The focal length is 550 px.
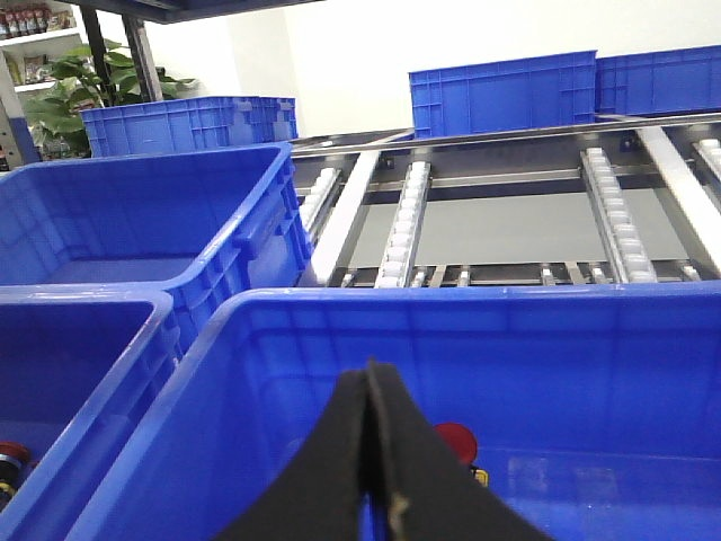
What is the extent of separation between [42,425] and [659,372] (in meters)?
0.556

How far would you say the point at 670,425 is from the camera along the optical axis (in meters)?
0.405

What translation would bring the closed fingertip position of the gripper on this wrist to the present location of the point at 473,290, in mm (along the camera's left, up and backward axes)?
(-75, 10, -265)

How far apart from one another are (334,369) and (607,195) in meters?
0.548

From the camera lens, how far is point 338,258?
28.75 inches

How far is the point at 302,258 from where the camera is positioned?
2.352 ft

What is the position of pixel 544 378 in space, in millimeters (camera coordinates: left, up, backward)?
(-130, -86, -403)

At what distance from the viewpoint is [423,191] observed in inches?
36.12

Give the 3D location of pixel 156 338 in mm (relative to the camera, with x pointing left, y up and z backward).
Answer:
(153, -59, -408)

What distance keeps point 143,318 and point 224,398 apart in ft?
0.344

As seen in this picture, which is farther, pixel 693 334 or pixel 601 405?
pixel 601 405

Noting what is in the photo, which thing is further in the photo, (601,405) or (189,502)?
(601,405)

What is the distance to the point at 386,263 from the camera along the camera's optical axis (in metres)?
0.733

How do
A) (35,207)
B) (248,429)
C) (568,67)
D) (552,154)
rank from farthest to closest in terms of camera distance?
(568,67), (552,154), (35,207), (248,429)

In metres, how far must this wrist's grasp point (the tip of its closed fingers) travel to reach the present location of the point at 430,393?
0.331

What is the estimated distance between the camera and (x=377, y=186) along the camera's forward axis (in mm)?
1000

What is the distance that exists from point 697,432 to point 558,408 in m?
0.097

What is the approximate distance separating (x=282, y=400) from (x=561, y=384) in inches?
8.76

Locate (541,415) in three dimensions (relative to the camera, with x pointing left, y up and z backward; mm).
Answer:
(-135, -120, -426)

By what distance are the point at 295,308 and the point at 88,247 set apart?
1.881 ft

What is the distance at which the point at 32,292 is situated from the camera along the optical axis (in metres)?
0.465

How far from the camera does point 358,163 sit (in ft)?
3.174

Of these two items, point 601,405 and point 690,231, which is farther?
point 690,231

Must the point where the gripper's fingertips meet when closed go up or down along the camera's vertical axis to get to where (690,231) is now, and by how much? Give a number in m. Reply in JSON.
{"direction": "up", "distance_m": 0.064}

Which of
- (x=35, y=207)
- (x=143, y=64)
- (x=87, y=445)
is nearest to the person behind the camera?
(x=87, y=445)

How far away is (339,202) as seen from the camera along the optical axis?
2.830 ft

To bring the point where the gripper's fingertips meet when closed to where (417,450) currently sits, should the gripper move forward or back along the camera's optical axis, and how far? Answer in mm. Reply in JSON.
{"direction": "back", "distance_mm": 36}
